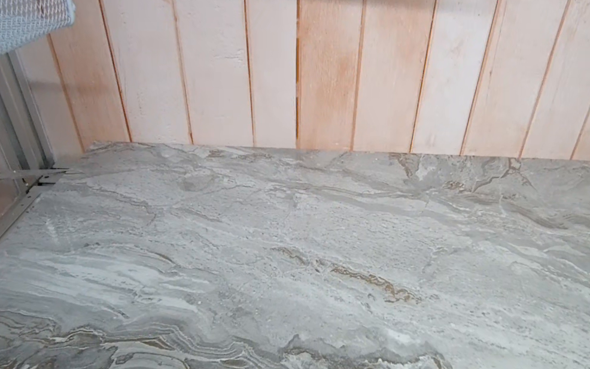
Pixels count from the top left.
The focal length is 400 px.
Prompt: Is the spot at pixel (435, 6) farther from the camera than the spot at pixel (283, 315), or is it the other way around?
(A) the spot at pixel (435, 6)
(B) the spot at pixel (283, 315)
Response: A

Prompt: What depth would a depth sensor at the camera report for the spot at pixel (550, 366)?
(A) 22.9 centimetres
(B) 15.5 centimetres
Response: A

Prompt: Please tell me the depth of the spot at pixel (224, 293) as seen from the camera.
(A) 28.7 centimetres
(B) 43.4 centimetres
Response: A

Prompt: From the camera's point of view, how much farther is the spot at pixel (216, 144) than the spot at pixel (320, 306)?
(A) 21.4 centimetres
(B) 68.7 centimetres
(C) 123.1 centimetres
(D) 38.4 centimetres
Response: A

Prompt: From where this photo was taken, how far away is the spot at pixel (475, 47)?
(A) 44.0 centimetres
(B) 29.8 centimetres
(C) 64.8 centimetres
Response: A

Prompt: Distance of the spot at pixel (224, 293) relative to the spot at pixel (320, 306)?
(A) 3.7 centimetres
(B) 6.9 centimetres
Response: B

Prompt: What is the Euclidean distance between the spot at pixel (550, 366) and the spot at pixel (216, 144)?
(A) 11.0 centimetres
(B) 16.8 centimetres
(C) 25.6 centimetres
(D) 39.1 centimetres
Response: D

